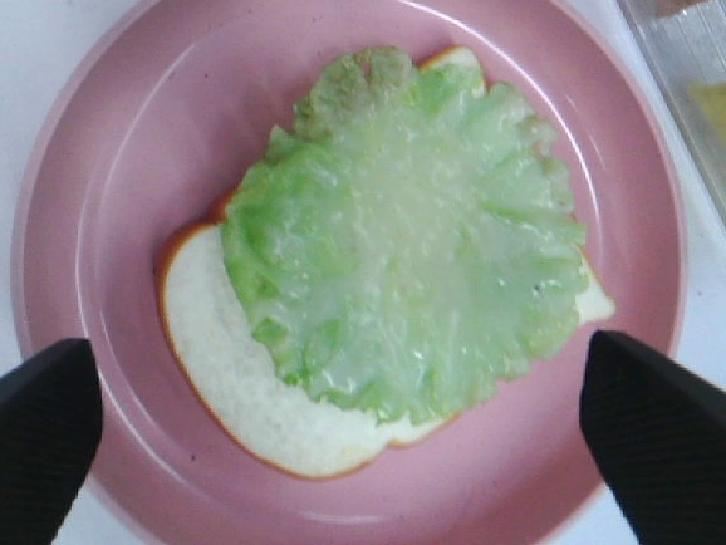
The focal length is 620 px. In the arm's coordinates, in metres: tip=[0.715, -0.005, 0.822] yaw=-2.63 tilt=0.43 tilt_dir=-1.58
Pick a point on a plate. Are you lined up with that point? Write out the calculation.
Plate: pixel (170, 108)
Spot straight below the gripper: (289, 324)
Gap right in the image ≈ -0.035 m
Gap up in the image ≈ 0.064 m
Image right, in the arm's axes = (cos(yaw), sin(yaw)) = (cos(-2.63), sin(-2.63)) = (-0.872, -0.490)
Image up, in the arm's axes = (-sin(yaw), cos(yaw)) = (0.490, -0.872)
Move = gap right × image right + gap up × image up = -0.035 × (-0.872, -0.490) + 0.064 × (0.490, -0.872) = (0.062, -0.039) m
Goal = tip + move = (0.715, -0.005) + (0.062, -0.039) = (0.777, -0.044) m
Distance to move = √(0.062² + (-0.039)²) = 0.073 m
Lined up (within 0.02 m)? 0.073 ≥ 0.02, so no
